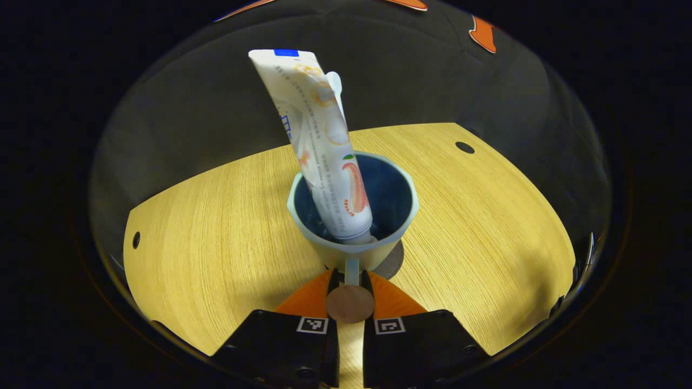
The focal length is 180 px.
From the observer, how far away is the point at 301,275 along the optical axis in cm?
17.5

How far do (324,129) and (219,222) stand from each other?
0.790 ft

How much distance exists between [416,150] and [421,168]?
0.067 meters

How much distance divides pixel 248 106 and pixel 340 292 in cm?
32.7

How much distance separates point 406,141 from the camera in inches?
13.96

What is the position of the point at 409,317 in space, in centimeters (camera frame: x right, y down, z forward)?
(3.1, 6.7, 6.3)

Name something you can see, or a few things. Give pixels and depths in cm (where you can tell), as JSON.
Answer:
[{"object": "white toothpaste tube", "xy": [318, 135], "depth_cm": 8.7}, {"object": "pale blue-grey cup", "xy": [393, 205]}, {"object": "dark round coaster", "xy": [394, 259], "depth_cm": 18.5}]

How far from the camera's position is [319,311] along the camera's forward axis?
76 millimetres

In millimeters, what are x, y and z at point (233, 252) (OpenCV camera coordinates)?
(-151, 81, 186)

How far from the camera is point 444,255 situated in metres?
0.186

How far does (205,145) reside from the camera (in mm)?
240

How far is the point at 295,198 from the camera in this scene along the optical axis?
0.378ft

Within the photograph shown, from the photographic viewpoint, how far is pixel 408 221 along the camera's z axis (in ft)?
0.341

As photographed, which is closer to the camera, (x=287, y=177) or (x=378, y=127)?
(x=287, y=177)

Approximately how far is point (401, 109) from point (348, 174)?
0.363 metres

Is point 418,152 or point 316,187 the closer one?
point 316,187

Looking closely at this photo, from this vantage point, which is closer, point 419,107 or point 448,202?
point 448,202

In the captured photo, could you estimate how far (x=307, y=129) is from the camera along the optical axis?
0.086 m
